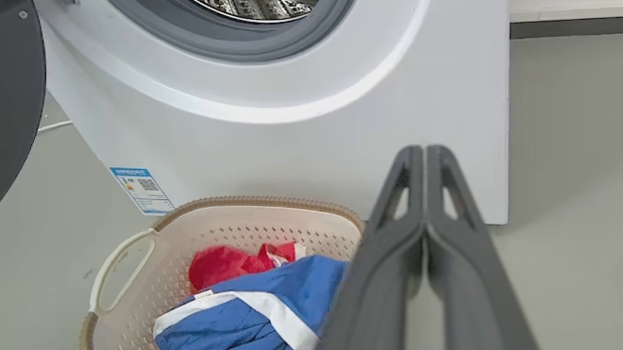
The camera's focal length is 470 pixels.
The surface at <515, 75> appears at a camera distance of 93.9 centimetres.
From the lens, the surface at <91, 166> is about 110.0 centimetres away.
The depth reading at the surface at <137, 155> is 75.7 centimetres.
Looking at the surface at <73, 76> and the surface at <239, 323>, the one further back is the surface at <73, 76>.
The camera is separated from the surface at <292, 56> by 56.2 centimetres.
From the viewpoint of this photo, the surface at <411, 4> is 46.1 centimetres away.
